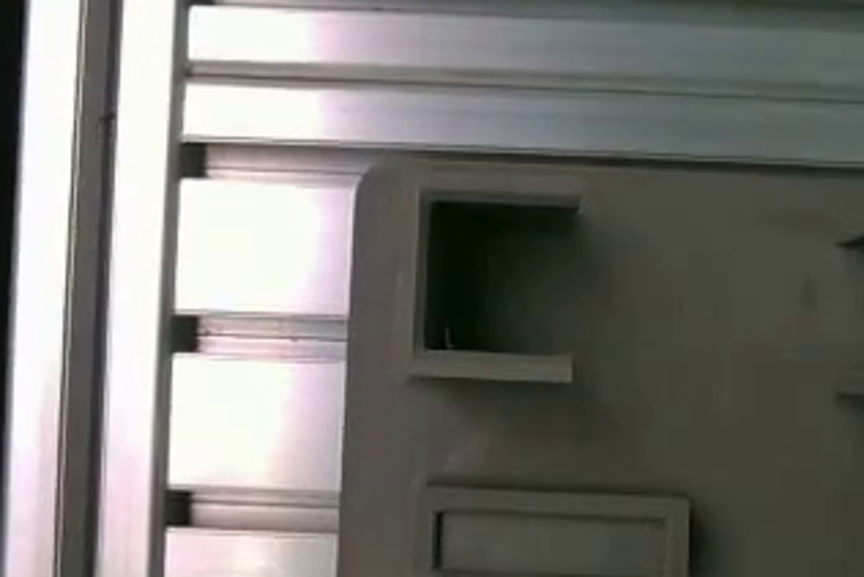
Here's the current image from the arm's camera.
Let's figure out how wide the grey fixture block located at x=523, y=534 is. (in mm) 18 millimetres
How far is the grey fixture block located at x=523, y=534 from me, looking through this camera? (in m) 0.230 metres
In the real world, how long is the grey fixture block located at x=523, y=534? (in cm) 5.6 centimetres
